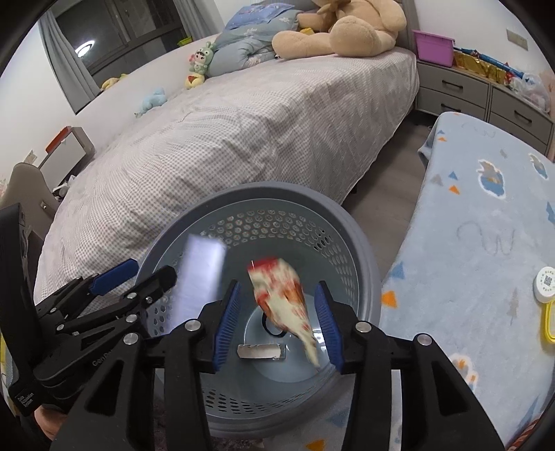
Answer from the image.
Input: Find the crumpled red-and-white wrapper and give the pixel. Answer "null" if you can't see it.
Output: (x=283, y=301)
